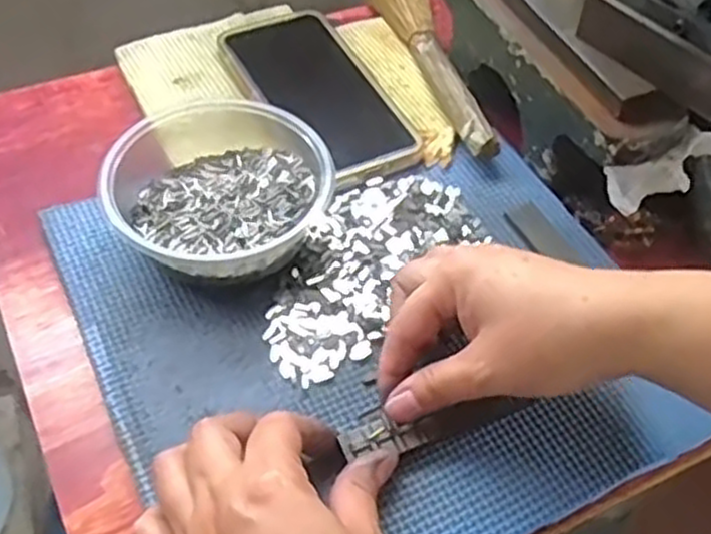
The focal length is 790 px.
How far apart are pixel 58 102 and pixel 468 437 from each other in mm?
347

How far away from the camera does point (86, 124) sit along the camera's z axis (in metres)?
0.515

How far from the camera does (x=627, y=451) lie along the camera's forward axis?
36.4 centimetres

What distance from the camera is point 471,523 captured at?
1.121ft

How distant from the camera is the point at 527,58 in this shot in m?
0.452

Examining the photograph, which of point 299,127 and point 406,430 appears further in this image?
point 299,127

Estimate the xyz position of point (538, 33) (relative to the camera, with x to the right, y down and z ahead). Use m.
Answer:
(0.104, -0.133, 0.452)

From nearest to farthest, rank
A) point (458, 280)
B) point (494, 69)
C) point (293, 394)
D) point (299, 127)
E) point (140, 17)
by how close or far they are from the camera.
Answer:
point (458, 280) < point (293, 394) < point (299, 127) < point (494, 69) < point (140, 17)

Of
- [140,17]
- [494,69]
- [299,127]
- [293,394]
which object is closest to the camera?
[293,394]

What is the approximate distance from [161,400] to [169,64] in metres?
0.259

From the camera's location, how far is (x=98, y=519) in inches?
13.62

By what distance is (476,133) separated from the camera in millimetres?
467

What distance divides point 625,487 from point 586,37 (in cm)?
23.8

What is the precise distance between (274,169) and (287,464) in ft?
0.627

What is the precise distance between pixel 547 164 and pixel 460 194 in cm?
5.7

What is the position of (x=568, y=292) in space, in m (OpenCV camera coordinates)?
(0.084, 0.010, 0.306)

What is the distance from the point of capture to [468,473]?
35.5 centimetres

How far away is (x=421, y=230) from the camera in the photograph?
1.425ft

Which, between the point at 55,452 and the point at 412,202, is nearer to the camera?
the point at 55,452

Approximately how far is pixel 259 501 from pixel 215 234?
6.64 inches

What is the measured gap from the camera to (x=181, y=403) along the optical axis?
374 mm

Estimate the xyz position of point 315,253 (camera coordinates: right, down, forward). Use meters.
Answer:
(-0.021, -0.007, 0.425)
